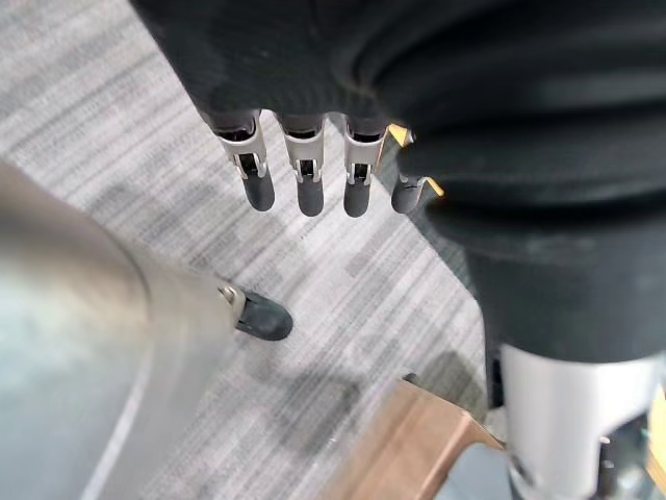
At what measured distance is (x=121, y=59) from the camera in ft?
1.661

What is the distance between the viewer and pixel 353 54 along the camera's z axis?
61 millimetres

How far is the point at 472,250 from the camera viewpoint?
66 mm

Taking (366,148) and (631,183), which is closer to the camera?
(631,183)

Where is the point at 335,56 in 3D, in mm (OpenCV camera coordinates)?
(-1, -41, 64)

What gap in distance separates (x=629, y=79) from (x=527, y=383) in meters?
0.062

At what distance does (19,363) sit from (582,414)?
17.4 centimetres

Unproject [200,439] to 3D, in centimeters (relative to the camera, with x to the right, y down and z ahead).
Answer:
(-22.0, 27.7, 49.3)

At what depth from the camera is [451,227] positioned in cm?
6.8

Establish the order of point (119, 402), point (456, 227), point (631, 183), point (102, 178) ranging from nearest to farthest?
point (631, 183), point (456, 227), point (119, 402), point (102, 178)

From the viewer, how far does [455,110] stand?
0.181 ft

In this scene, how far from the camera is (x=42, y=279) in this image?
12.2 centimetres

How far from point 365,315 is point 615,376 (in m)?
0.546

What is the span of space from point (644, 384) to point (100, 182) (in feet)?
2.019

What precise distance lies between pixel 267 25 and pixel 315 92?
0.079ft

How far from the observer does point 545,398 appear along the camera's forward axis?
7.1 centimetres

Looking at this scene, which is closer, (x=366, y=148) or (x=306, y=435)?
(x=366, y=148)

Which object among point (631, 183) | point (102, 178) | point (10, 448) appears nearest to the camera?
point (631, 183)

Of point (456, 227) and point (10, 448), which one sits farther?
point (10, 448)

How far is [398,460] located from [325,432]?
0.133 metres

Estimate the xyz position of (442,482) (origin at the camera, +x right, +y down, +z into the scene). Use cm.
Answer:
(13.9, 30.5, 43.6)

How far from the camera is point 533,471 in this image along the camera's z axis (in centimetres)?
8.4

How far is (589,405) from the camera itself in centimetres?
6.6
